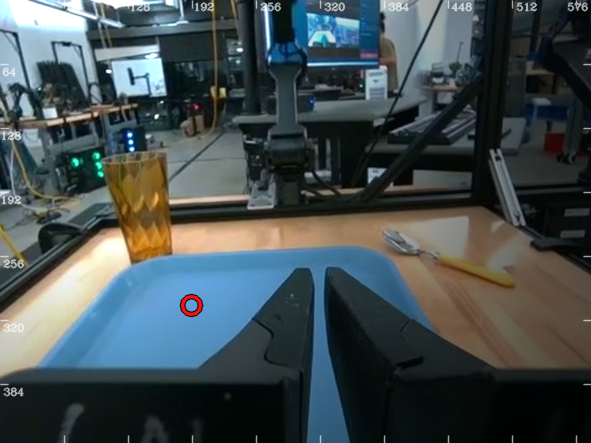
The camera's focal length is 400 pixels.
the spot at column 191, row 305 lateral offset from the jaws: 12.1 centimeters to the left
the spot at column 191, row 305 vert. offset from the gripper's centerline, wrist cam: 20.5 centimeters down
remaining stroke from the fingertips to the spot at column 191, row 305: 32.9 centimeters
